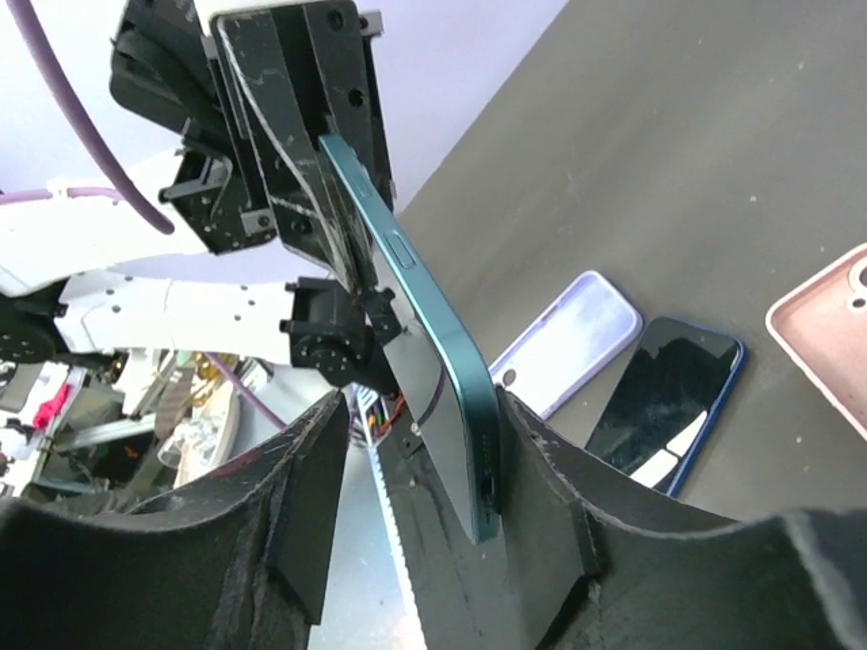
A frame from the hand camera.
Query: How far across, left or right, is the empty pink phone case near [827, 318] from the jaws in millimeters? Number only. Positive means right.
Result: 230
